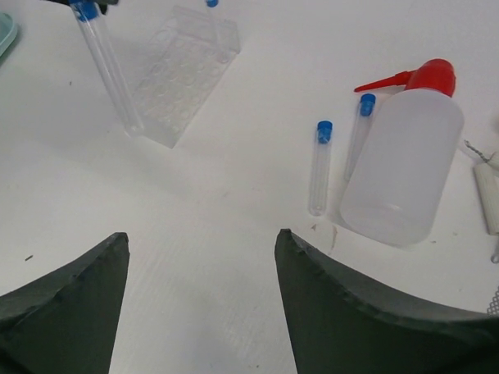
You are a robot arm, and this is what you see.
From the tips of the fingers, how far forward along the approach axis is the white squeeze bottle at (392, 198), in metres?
0.064 metres
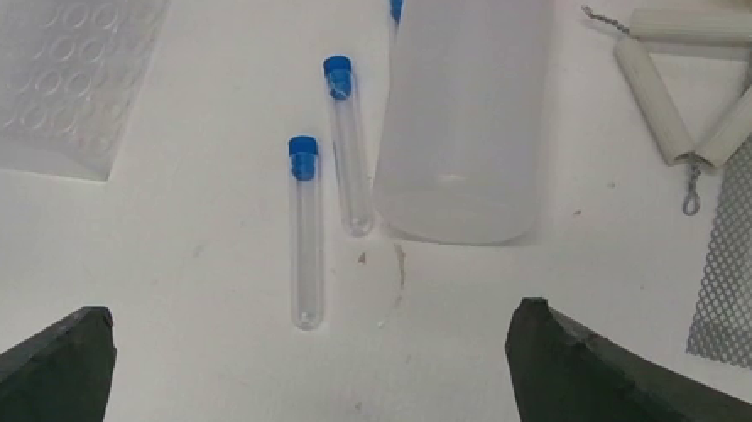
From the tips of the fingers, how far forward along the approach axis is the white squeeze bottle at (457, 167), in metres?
0.092 metres
